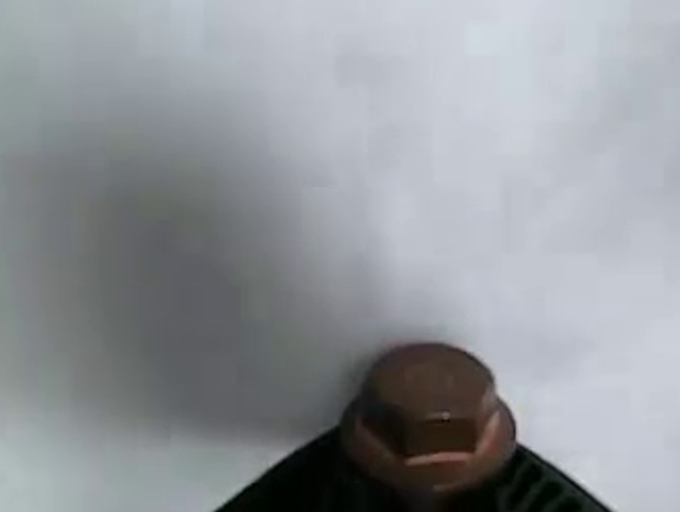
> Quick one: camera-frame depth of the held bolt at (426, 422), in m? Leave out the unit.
0.11
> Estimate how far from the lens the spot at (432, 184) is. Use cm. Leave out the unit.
11
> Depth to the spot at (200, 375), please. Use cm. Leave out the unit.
13
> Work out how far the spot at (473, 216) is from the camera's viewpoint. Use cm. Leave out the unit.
11
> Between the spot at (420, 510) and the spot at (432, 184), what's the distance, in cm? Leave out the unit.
4
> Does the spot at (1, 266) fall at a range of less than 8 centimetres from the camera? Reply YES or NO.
NO
